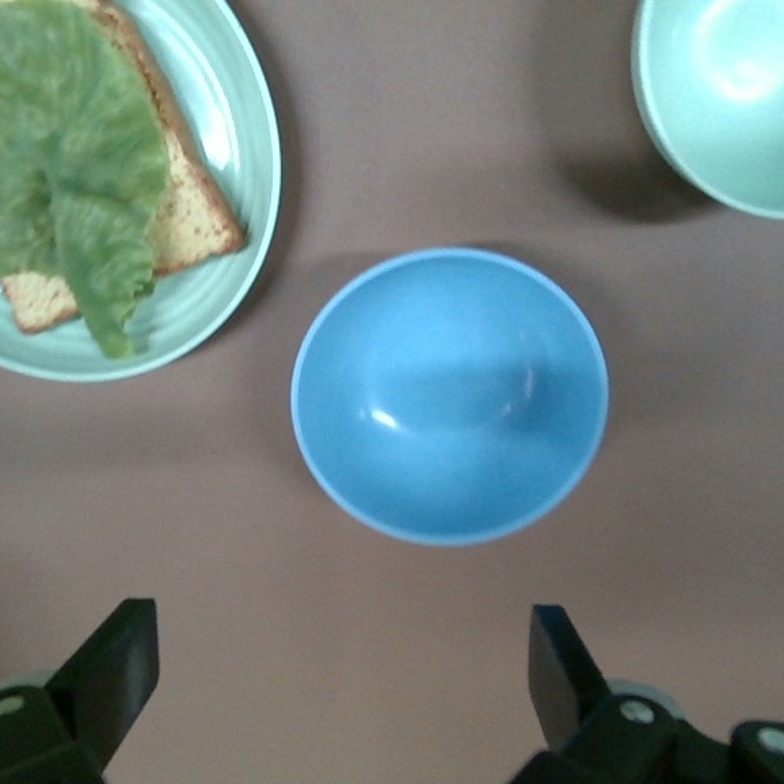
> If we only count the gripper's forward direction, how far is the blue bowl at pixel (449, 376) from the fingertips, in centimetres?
15.8
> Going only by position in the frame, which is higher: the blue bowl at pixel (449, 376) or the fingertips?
the blue bowl at pixel (449, 376)
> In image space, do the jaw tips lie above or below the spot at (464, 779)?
above
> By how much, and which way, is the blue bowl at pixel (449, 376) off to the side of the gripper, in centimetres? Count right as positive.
4.3
